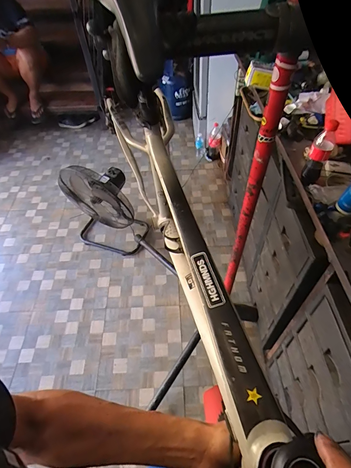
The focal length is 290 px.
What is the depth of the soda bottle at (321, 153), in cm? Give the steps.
Endpoints: (336, 120), (303, 185)
True size ≈ 20.6 cm
Apparent size = √((336 − 303)² + (185 − 120)²) = 73 px
Distance = focal length × true size ÷ apparent size = 290 × 20.6 ÷ 73 = 81.8 cm
